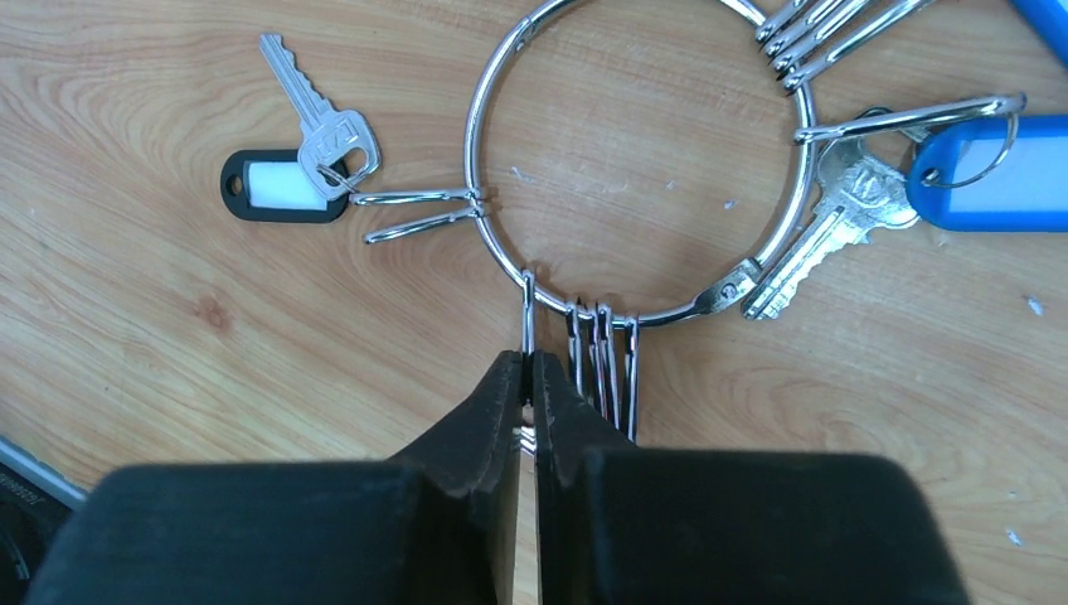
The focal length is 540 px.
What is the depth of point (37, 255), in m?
0.22
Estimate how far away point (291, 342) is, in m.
0.18
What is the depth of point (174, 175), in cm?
18.3
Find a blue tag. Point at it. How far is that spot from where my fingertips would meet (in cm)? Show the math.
Where the fingertips would meet: pixel (506, 365), depth ≈ 14.9 cm
Blue tag: pixel (1014, 201), depth ≈ 10.4 cm
Ahead = object depth - fingertip depth = 10.4 - 14.9 = -4.5 cm
Right of the fingertips ≈ 10.1 cm
Down from the fingertips ≈ -3.7 cm
Straight-line distance = √(ahead² + right² + down²) = √((-4.5)² + 10.1² + (-3.7)²) = 11.7 cm
